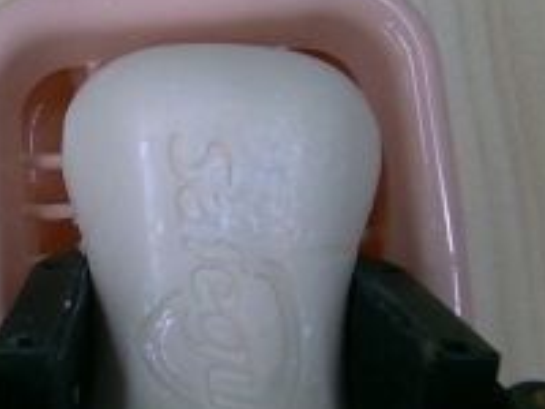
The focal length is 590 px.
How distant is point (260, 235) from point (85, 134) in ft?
0.088

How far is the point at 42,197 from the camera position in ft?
0.306

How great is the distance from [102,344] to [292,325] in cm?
2.5

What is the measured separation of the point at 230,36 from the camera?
0.343 feet

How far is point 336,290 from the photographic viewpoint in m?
0.079

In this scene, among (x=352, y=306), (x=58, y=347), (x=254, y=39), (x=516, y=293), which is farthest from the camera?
(x=516, y=293)

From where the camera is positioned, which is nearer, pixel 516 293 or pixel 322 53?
pixel 322 53

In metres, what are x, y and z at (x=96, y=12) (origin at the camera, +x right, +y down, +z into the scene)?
(-0.029, -0.032, 0.098)

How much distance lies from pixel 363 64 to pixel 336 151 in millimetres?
37

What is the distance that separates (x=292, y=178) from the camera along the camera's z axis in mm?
76

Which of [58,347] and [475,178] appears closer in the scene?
[58,347]

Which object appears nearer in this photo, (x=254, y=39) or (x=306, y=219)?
(x=306, y=219)

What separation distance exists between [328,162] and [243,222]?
0.014 meters

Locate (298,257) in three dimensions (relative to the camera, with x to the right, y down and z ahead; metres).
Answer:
(0.003, 0.007, 0.074)

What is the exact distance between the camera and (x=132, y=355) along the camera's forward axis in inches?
2.77

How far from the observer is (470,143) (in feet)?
0.479

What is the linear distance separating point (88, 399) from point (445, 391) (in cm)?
4.4

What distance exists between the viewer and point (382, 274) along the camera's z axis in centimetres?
8.9

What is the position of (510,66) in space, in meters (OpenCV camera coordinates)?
(0.053, -0.031, 0.150)

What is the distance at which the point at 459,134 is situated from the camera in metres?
0.146

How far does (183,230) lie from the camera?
7.1cm

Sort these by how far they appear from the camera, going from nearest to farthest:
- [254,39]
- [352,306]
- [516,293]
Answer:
1. [352,306]
2. [254,39]
3. [516,293]

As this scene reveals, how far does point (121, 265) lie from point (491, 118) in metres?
0.104
